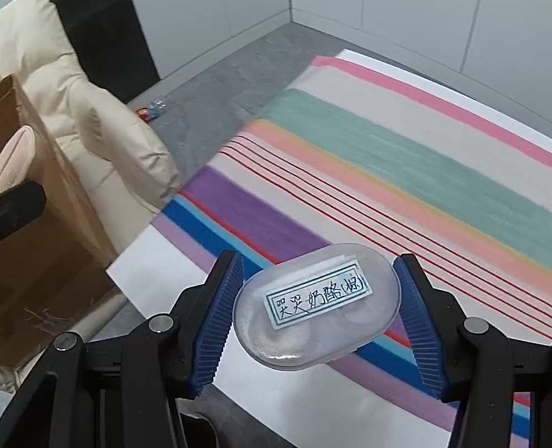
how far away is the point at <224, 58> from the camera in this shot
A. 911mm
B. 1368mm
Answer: B. 1368mm
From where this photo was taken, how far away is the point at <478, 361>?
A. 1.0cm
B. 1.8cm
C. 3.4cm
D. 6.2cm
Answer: D. 6.2cm
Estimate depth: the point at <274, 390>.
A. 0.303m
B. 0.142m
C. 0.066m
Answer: A. 0.303m
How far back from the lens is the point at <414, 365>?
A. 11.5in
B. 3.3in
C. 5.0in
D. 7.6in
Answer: A. 11.5in
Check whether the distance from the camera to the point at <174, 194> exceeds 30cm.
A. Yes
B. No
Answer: A. Yes
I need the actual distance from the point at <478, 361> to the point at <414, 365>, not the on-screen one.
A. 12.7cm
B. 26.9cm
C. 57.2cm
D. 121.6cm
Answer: B. 26.9cm
